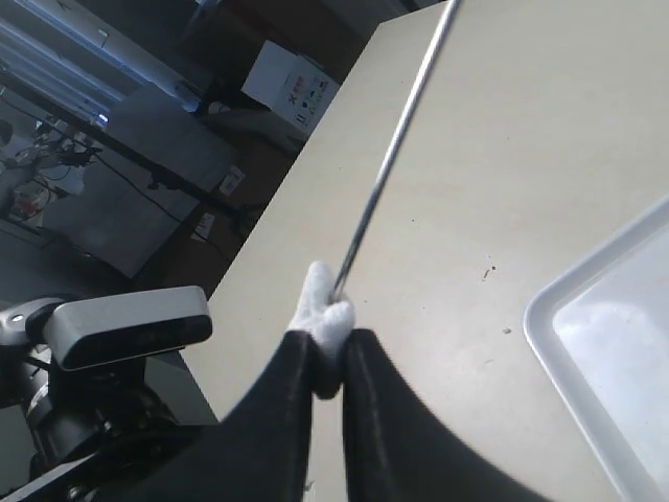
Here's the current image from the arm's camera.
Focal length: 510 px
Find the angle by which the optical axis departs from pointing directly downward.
60°.

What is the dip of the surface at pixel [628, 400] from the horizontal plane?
1°.

